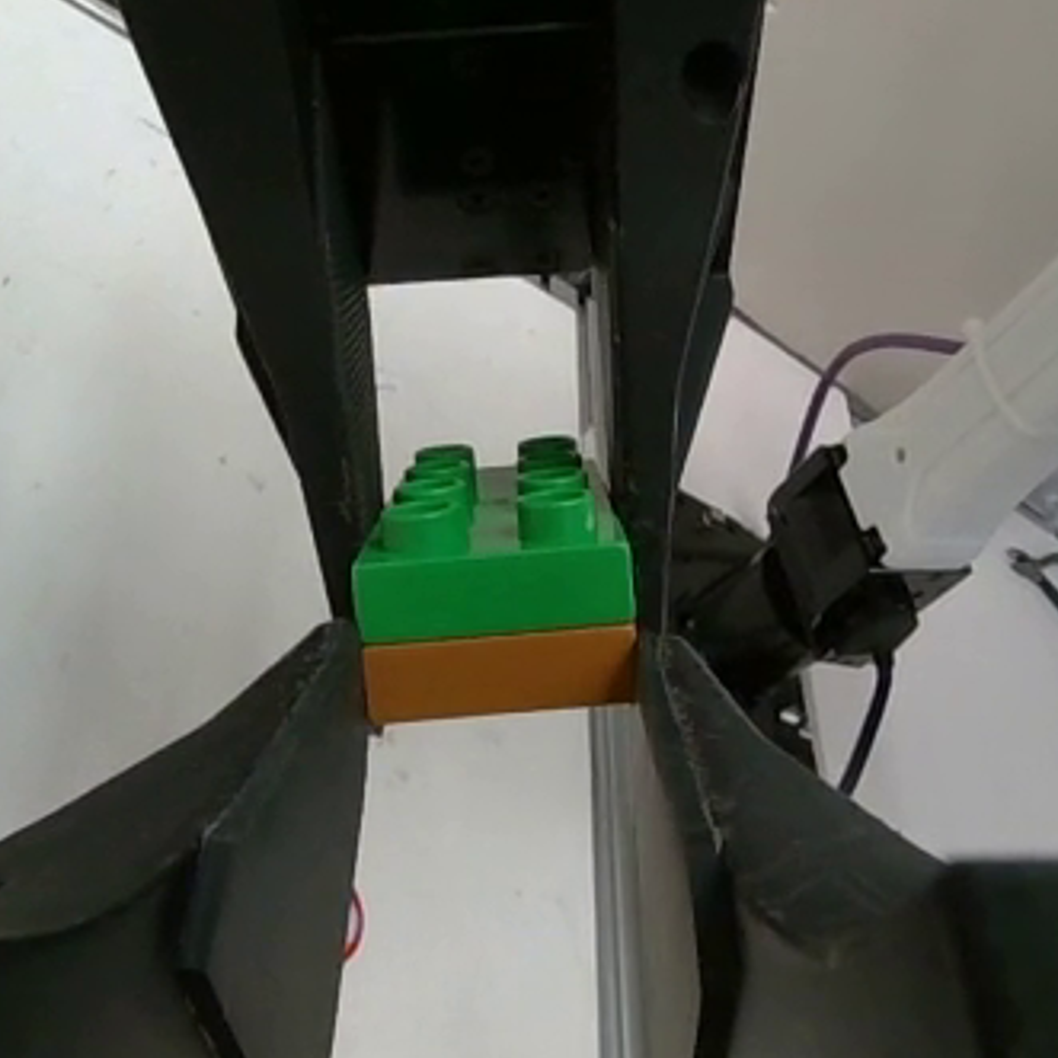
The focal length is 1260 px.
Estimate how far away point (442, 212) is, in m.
0.195
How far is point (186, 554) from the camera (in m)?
0.485
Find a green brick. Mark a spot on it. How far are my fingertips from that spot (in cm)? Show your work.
Where the fingertips would meet: pixel (499, 662), depth: about 14.9 cm
Green brick: pixel (509, 548), depth: about 14.5 cm
Ahead = object depth - fingertip depth = 14.5 - 14.9 = -0.4 cm
Right of the fingertips: about 0.1 cm
Down from the fingertips: about -1.4 cm
Straight-line distance = sqrt(ahead^2 + right^2 + down^2) = sqrt((-0.4)^2 + 0.1^2 + (-1.4)^2) = 1.5 cm
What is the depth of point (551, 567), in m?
0.143
